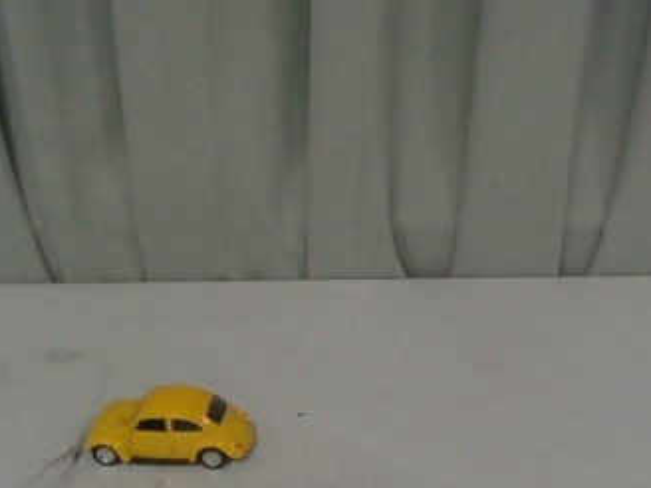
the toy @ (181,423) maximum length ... 3.8 inches
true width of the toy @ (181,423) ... 1.8 inches
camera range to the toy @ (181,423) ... 18.5 inches
